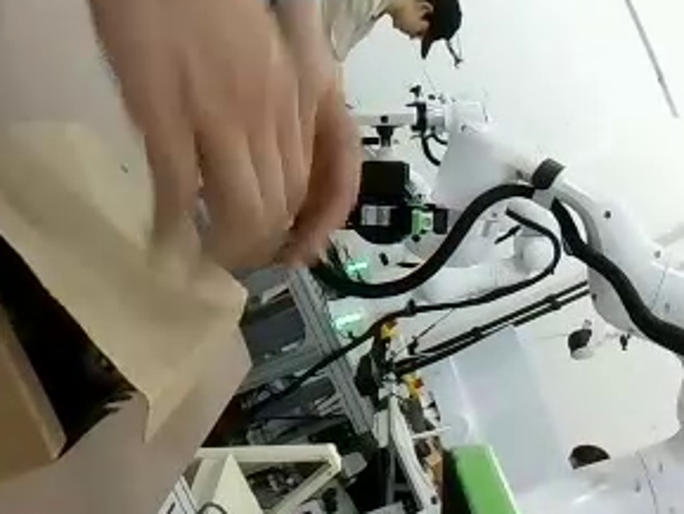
(1) Can you see whether the surface at (417, 335) or the surface at (495, 266) is farther from the camera?
Solution: The surface at (417, 335)
(2) Could you estimate how far the surface at (552, 470) is from the camera?
Solution: Around 2.61 metres
(3) Is the surface at (346, 392) further back in the scene than the surface at (602, 370)? Answer yes or no.
Solution: No
(4) Distance, the surface at (495, 266) to the surface at (346, 392)?
Solution: Around 0.58 metres
(5) Compute the depth of the surface at (623, 13) in camera coordinates.
Solution: Around 3.93 metres
